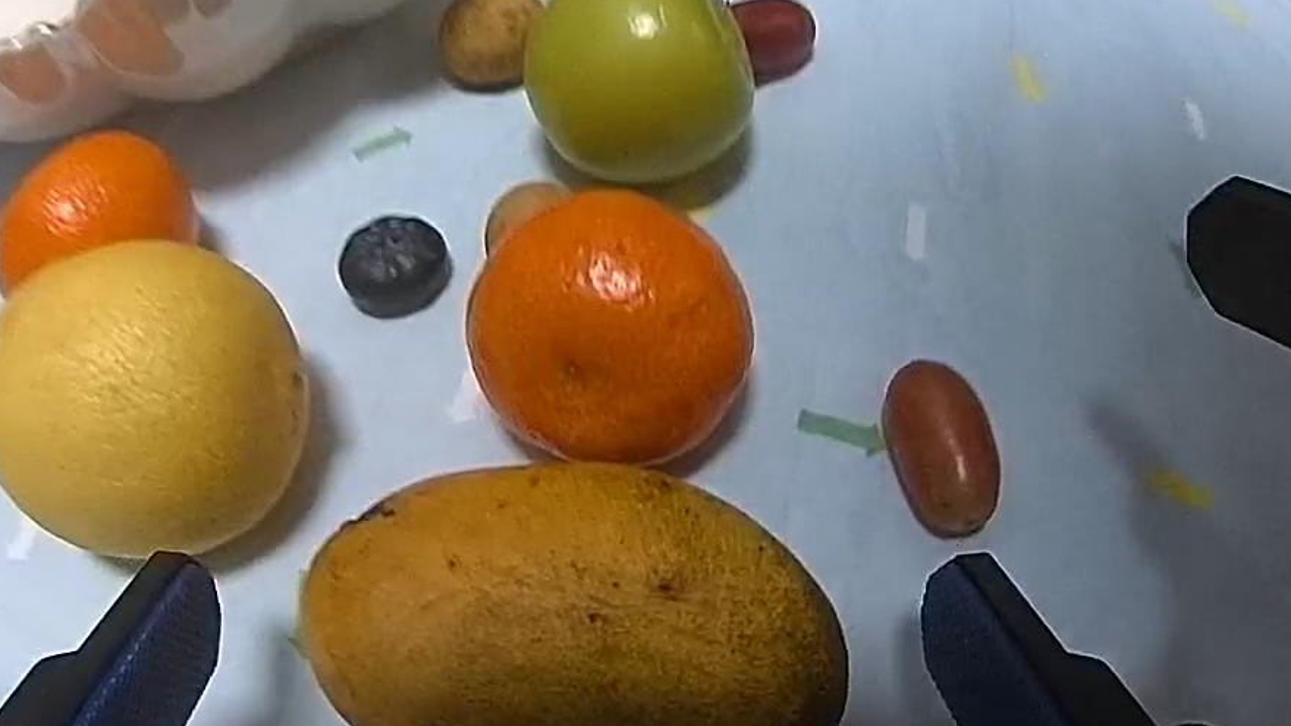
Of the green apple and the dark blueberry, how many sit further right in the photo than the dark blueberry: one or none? One.
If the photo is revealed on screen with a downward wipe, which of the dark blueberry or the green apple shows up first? The green apple.
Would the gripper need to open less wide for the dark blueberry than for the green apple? Yes.
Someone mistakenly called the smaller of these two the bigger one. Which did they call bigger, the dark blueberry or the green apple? The dark blueberry.
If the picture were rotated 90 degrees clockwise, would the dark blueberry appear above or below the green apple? Above.
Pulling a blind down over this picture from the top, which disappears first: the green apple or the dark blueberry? The green apple.
